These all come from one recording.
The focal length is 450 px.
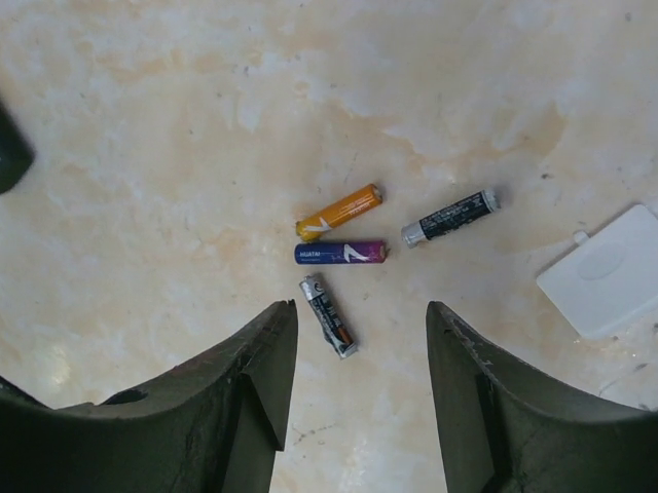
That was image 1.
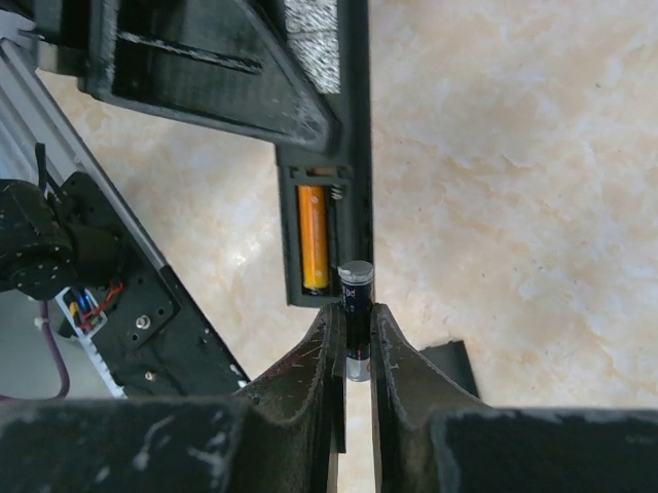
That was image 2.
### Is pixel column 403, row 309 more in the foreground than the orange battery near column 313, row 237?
Nope

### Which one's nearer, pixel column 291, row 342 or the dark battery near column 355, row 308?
Closer: the dark battery near column 355, row 308

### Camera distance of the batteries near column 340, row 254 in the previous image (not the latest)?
Close to 20.2 centimetres.

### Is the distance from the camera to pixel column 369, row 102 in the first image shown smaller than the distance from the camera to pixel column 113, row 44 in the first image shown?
Yep

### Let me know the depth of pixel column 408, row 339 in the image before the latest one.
Around 20.7 centimetres.

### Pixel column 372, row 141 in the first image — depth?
About 19.6 centimetres.

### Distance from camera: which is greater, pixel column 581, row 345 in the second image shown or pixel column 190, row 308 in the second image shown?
Pixel column 190, row 308 in the second image shown sits farther back.

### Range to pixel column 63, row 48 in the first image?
About 26.4 centimetres from the camera.

